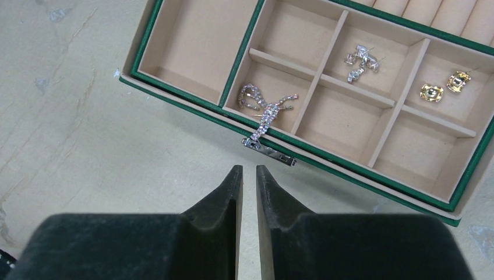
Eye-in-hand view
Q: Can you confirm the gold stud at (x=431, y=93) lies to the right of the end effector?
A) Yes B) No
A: A
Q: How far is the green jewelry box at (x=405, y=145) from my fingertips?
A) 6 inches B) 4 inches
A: B
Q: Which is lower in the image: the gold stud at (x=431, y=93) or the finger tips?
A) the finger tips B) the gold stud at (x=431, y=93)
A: A
